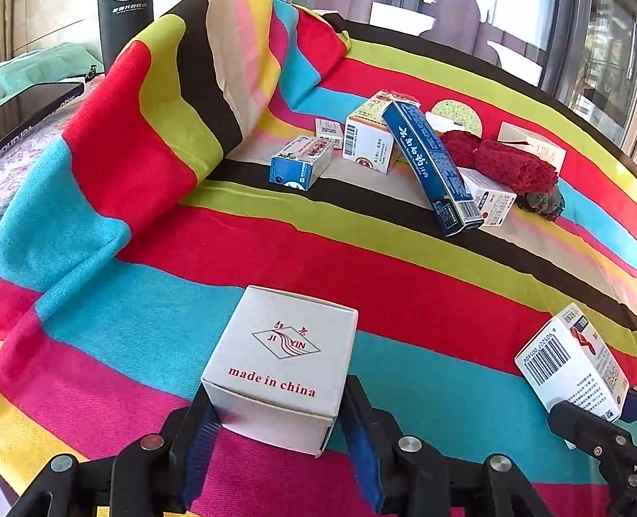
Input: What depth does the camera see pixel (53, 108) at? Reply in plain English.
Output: Relative to the camera, pixel (53, 108) sits at a depth of 17.2 cm.
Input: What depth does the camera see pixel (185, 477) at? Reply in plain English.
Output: Relative to the camera, pixel (185, 477) sits at a depth of 5.8 cm.
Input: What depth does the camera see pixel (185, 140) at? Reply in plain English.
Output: Relative to the camera, pixel (185, 140) sits at a depth of 19.0 cm.
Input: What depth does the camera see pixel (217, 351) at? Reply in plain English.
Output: Relative to the camera, pixel (217, 351) sits at a depth of 9.3 cm.
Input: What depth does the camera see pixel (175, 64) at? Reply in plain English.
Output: Relative to the camera, pixel (175, 64) sits at a depth of 16.4 cm.
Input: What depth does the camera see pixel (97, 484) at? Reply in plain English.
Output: Relative to the camera, pixel (97, 484) sits at a depth of 4.9 cm.
